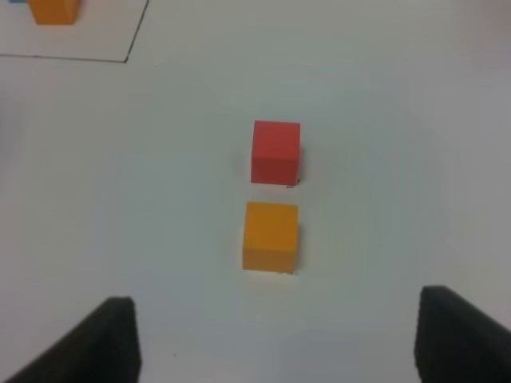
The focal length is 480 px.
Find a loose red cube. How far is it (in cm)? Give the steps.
Location: (277, 151)
Opposite edges: (274, 185), (277, 122)
Apparent size = √((277 - 274)² + (185 - 122)²) = 63 px
Actual size ≈ 5.6 cm
Depth = focal length × actual size / apparent size = 480 × 5.6 / 63 = 42.7 cm
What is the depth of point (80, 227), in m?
0.411
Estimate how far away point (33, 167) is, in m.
0.443
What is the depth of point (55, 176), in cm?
43.8
